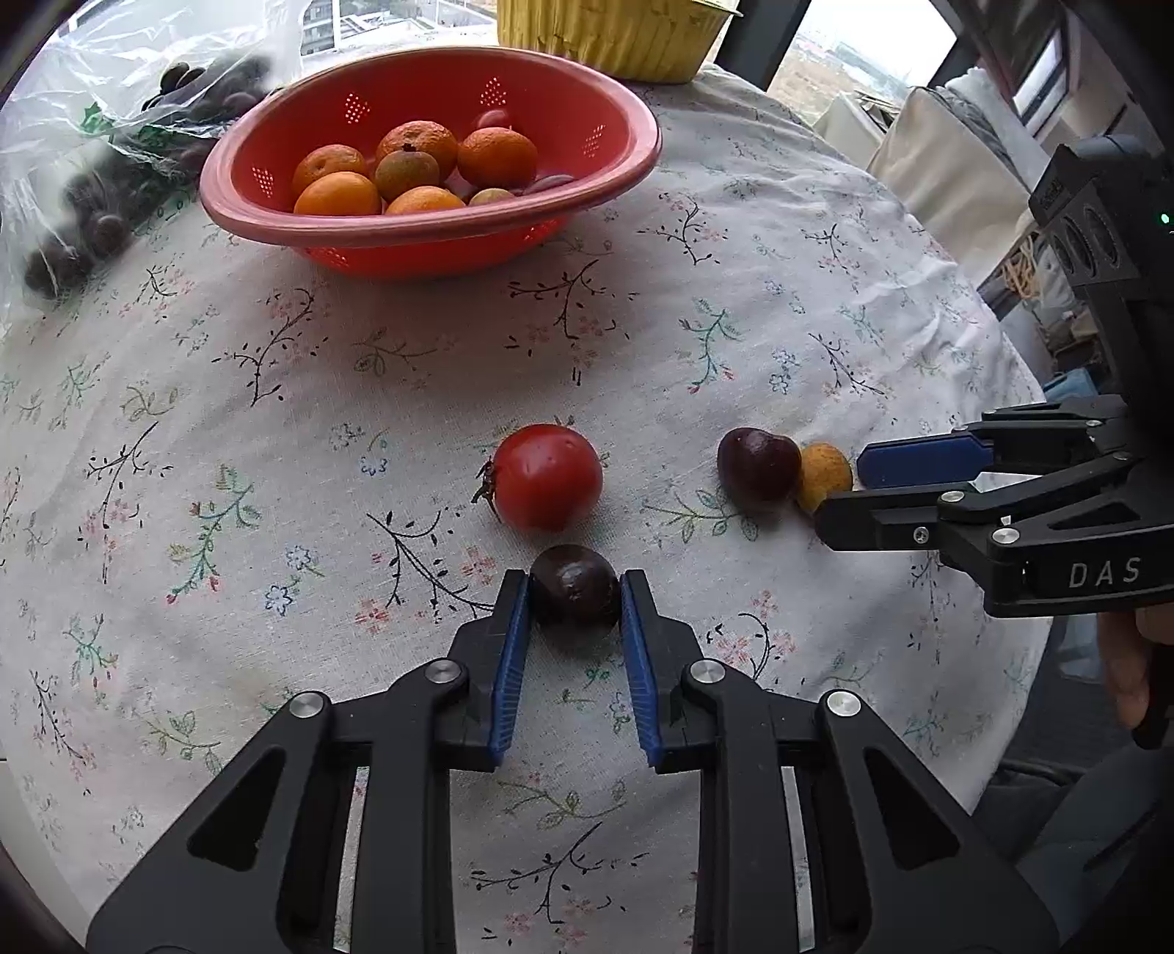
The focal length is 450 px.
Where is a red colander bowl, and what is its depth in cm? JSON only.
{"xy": [593, 130], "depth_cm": 17.7}
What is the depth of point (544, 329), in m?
0.17
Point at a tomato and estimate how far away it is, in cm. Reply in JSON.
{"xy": [544, 475], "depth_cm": 12.0}
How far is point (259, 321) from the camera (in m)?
0.15
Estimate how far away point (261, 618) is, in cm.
10.9
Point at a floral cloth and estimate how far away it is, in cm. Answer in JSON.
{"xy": [246, 442], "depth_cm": 12.9}
